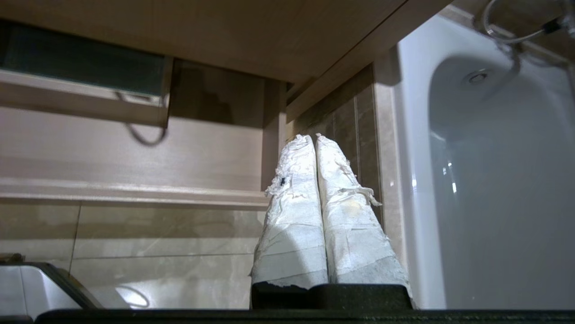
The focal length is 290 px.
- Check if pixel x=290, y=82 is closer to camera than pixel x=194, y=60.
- No.
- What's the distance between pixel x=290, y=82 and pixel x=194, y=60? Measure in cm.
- 21.6 centimeters.
